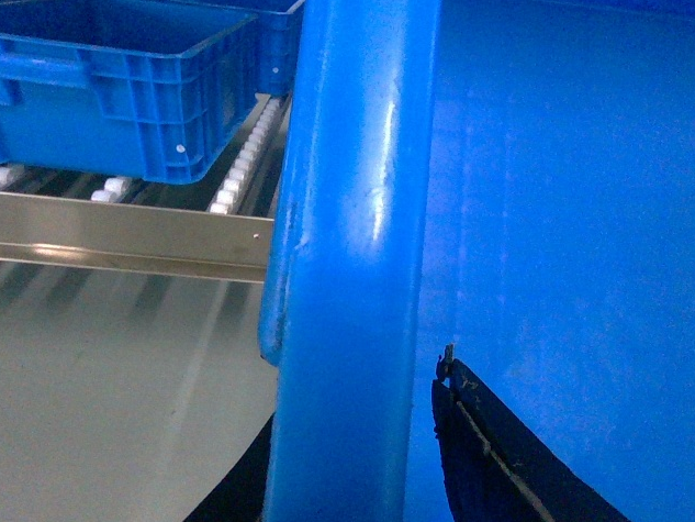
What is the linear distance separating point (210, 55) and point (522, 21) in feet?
1.577

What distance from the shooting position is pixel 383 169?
0.068m

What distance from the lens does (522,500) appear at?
61 mm

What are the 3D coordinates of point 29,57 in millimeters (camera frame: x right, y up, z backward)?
(-357, 229, -511)

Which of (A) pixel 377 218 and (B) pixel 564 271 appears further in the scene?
(B) pixel 564 271

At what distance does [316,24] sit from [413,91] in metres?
0.020

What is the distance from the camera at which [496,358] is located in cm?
20.4

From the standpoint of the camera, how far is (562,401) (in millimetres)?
200

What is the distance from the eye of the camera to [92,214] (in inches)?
21.79

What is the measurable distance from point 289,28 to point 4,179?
1.909 feet

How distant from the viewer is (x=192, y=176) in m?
0.634

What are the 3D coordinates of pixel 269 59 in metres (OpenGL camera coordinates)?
(-0.165, 0.428, -0.955)

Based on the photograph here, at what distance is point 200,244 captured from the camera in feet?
1.932

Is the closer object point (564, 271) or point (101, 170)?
point (564, 271)

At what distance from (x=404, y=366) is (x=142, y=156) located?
2.056ft

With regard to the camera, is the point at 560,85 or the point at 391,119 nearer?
the point at 391,119

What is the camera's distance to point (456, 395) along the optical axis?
0.083 meters

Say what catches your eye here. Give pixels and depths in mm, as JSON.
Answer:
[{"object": "steel roller shelf", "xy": [130, 232], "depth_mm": 572}, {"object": "blue ribbed crate", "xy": [130, 96], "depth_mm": 554}]
